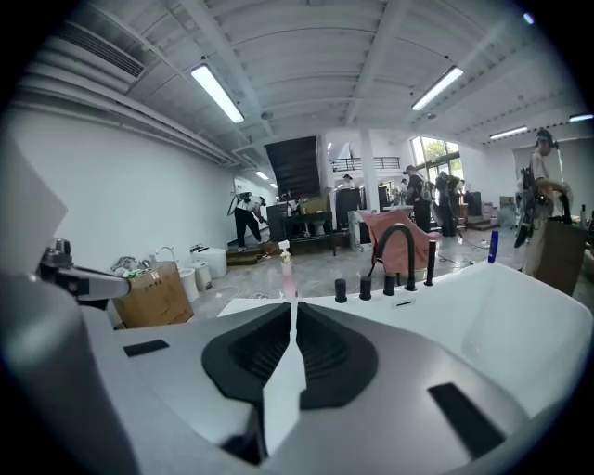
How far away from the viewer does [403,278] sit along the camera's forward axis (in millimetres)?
1495

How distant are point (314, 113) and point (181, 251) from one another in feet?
12.549

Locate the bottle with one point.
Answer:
[287,270]

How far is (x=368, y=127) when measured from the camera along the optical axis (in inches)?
101.46

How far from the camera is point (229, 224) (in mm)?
3840

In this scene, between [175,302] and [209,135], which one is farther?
[209,135]

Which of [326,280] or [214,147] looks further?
[214,147]

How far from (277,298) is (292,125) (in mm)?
3418

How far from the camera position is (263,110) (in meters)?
1.976

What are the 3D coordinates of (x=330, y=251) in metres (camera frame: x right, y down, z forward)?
(0.722, 0.366, 2.949)

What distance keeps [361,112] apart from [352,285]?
3454 mm

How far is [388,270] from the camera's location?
1230mm

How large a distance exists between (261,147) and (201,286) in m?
3.369

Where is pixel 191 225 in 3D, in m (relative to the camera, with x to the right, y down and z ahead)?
(-2.157, -0.184, 2.466)

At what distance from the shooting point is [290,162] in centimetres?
396.6

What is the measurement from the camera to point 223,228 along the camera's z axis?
11.564 ft

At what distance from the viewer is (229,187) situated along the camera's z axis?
4016 mm

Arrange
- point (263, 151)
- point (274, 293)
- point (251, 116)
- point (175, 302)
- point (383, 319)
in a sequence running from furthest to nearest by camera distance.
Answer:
point (263, 151)
point (251, 116)
point (274, 293)
point (175, 302)
point (383, 319)
